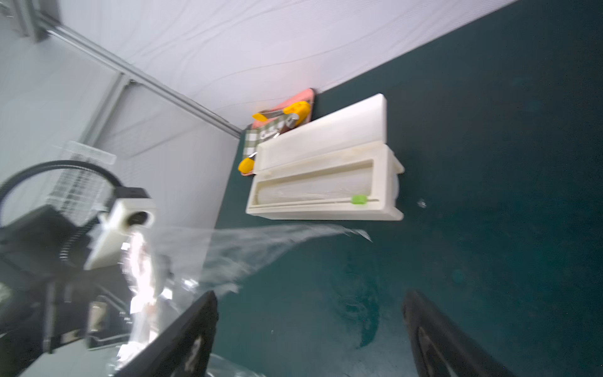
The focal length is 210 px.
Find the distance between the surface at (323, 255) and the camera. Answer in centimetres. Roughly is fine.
About 40 centimetres.
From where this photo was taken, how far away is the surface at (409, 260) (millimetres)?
About 297 millimetres.
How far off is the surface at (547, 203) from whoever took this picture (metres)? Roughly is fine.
About 0.23 metres.
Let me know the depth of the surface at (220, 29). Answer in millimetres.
About 476 millimetres.
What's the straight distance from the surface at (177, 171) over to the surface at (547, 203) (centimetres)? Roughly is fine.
About 86 centimetres.
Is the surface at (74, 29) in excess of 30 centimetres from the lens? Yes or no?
Yes.
